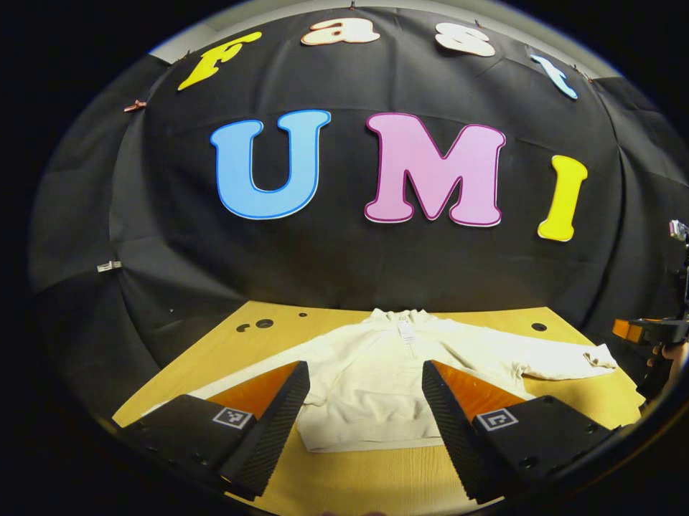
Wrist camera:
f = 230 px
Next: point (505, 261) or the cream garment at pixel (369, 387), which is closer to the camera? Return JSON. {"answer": "cream garment at pixel (369, 387)"}
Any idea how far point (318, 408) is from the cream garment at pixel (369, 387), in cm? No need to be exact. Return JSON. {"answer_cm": 11}
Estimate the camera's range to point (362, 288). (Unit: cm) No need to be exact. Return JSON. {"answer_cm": 65}
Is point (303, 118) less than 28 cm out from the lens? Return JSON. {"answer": false}
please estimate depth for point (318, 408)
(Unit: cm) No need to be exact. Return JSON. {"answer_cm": 31}
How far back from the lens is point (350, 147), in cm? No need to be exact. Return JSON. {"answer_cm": 47}
